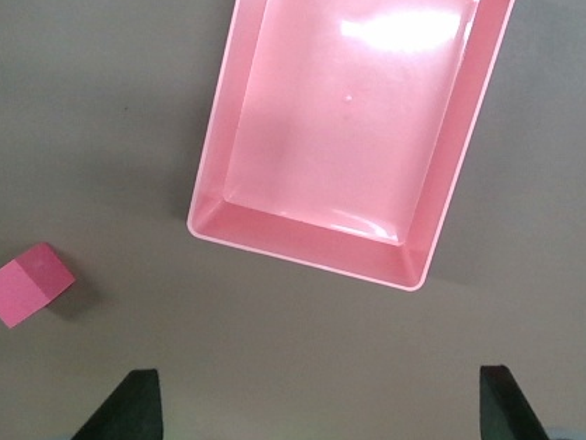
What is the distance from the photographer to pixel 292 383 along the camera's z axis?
701 mm

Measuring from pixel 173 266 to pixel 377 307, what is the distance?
24.9 centimetres

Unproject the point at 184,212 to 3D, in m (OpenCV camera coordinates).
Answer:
(-0.124, -0.010, 0.649)

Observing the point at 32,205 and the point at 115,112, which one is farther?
the point at 32,205

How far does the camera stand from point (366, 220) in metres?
0.627

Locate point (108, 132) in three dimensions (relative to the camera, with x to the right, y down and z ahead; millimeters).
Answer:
(-205, -100, 630)

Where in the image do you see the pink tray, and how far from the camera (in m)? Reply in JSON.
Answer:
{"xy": [341, 94], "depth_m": 0.587}

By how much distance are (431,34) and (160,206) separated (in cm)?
36.3

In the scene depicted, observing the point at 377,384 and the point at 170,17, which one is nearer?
the point at 170,17

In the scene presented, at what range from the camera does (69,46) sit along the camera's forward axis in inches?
23.86

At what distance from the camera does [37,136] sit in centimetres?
64.1

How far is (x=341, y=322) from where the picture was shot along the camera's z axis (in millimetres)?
669

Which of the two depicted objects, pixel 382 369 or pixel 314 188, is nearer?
pixel 314 188

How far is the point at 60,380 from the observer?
735mm

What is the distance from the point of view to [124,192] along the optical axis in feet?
2.132

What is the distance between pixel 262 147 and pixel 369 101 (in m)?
0.130

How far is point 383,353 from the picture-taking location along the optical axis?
0.676 m

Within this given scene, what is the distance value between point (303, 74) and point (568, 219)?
0.347 m
